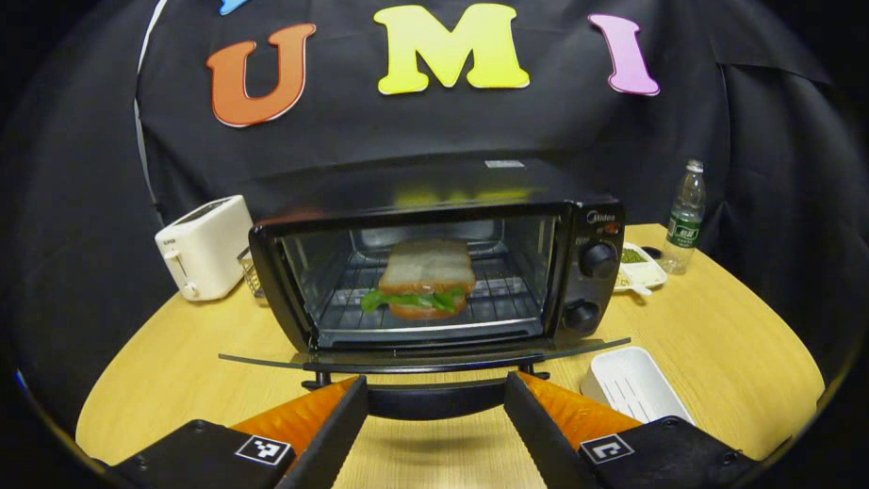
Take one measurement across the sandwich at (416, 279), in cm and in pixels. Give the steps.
Actual size: about 9.7 cm
Edges: (380, 279), (475, 279)
Size in the image = 475 - 380 = 95 px
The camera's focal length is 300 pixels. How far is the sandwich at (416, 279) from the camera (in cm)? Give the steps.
Depth = focal length * actual size / size in the image = 300 * 9.7 / 95 = 30.6 cm
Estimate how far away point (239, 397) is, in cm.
24.6
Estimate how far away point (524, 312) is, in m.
0.298
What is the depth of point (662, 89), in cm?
51.2
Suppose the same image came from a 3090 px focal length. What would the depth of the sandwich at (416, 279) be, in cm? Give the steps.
Depth = focal length * actual size / size in the image = 3090 * 9.7 / 95 = 315.5 cm
